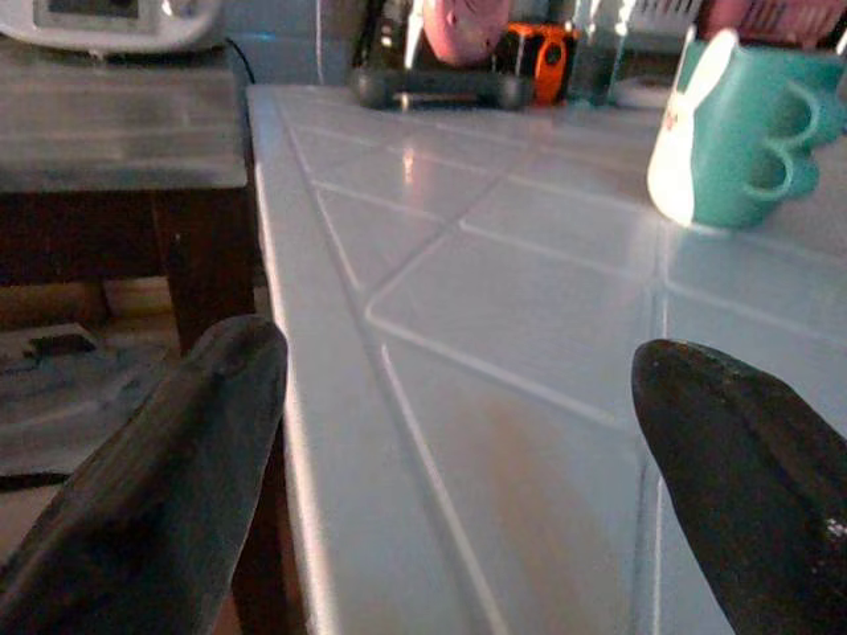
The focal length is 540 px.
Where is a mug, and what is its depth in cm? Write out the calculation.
Position in the image: (748, 113)
Edge pixels: (664, 116), (809, 152)
Span in pixels = √((809 - 664)² + (152 - 116)²) = 149 px
True span ≈ 7.5 cm
Depth = focal length · true span / span in pixels = 540 · 7.5 / 149 = 27.2 cm
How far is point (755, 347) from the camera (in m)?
0.209
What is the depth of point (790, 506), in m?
0.062
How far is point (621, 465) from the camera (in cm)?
14.8
